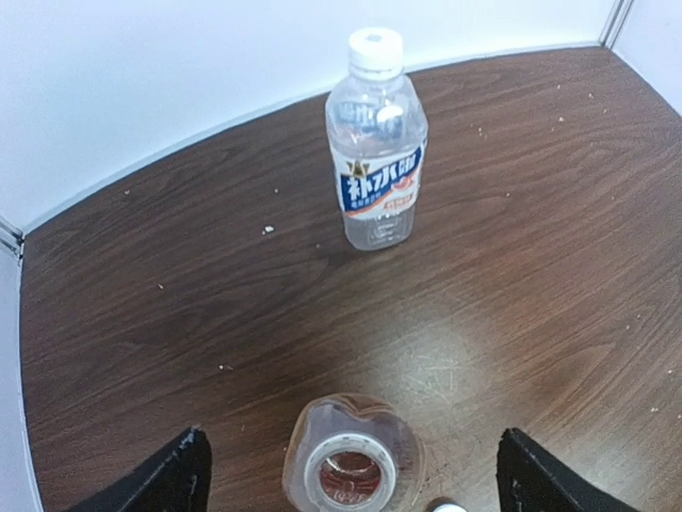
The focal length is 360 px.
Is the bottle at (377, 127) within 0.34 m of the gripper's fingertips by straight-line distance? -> yes
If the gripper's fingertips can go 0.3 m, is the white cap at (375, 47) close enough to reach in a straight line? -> yes
